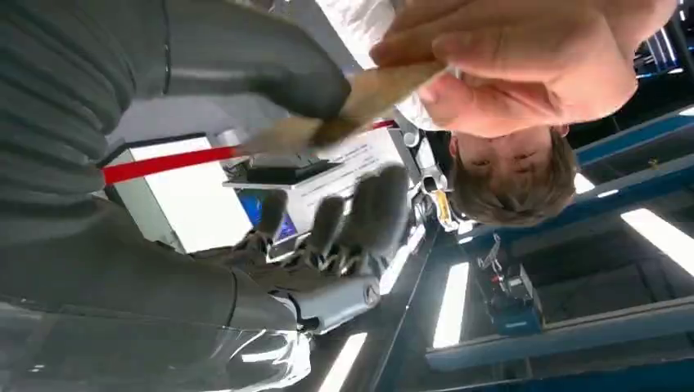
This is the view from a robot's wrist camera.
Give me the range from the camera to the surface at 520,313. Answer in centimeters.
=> approx. 203.4cm
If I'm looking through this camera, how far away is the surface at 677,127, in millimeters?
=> approx. 3440mm
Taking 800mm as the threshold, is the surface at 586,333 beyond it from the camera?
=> yep
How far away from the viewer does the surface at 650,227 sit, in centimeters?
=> approx. 244.0cm
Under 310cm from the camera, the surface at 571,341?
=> yep
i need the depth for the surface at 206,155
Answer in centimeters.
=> approx. 126.4cm
